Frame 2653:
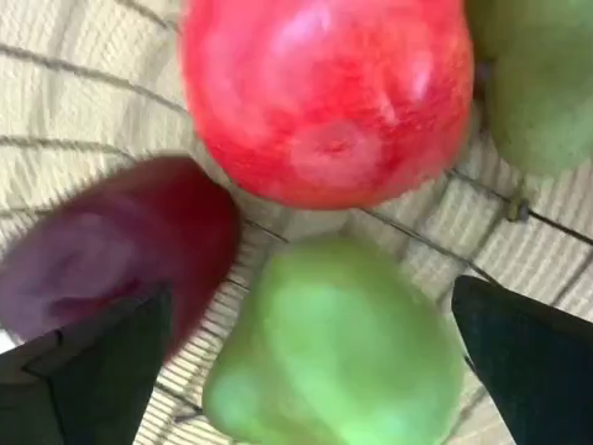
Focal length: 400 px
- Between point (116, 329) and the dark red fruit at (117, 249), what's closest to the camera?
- Point (116, 329)
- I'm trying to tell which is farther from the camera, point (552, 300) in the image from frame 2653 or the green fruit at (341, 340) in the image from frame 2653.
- Point (552, 300) in the image from frame 2653
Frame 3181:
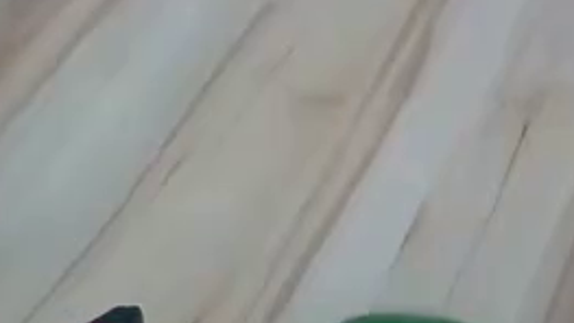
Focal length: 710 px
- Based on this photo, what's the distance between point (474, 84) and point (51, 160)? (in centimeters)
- 16 centimetres
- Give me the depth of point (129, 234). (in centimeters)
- 25 centimetres
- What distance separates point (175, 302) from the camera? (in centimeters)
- 24 centimetres
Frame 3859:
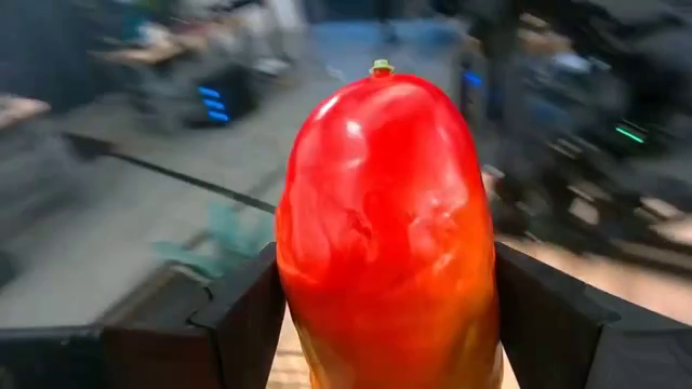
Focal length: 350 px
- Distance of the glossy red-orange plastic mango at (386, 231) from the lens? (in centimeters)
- 8 centimetres
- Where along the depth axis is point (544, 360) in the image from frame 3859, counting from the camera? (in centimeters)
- 7 centimetres
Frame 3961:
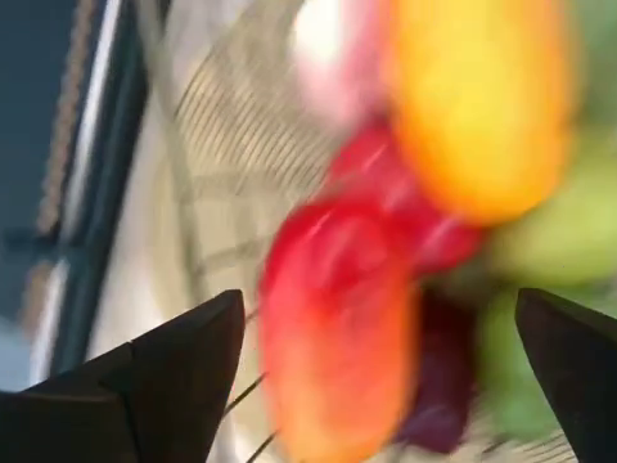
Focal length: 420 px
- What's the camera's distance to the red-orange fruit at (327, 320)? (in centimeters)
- 14 centimetres
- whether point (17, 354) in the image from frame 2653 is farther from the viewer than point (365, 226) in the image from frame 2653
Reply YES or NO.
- NO
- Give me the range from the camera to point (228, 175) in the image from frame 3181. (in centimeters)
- 26 centimetres
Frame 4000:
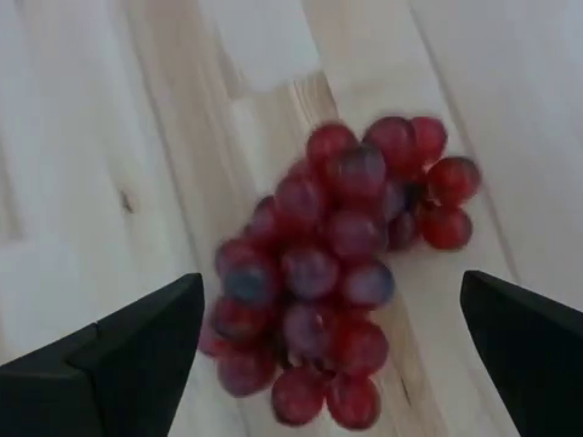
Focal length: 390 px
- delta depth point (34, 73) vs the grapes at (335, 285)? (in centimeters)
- 7 centimetres
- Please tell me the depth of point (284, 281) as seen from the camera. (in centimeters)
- 12 centimetres
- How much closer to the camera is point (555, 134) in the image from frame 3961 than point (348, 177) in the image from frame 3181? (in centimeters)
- 13 centimetres
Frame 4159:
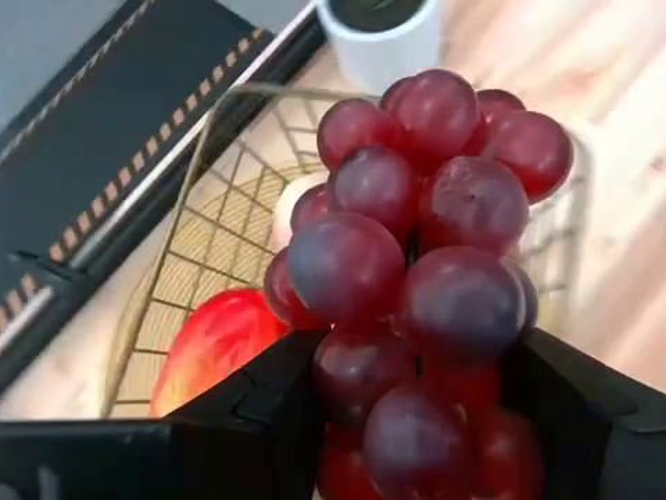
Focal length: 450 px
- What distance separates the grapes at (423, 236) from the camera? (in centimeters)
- 9 centimetres
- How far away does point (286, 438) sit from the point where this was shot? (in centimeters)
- 7 centimetres
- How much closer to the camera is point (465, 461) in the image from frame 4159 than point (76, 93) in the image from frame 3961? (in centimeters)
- 22 centimetres
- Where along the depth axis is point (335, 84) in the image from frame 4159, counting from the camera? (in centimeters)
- 42 centimetres
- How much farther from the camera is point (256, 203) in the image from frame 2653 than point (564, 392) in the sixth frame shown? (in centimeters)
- 11 centimetres
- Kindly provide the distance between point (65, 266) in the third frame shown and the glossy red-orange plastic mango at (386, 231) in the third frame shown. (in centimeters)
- 262 centimetres
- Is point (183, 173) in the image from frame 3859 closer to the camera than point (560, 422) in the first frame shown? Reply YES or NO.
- NO
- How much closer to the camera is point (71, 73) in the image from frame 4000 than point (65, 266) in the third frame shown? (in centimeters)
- 186 centimetres
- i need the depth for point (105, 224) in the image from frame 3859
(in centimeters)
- 231 centimetres
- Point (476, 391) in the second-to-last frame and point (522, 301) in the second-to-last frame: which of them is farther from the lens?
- Point (476, 391) in the second-to-last frame
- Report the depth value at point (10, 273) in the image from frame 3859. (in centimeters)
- 206 centimetres
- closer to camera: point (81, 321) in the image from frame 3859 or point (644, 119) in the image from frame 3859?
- Point (644, 119) in the image from frame 3859
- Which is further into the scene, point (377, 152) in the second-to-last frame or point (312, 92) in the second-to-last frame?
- Point (312, 92) in the second-to-last frame
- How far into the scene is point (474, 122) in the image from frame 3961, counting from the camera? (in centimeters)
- 12 centimetres
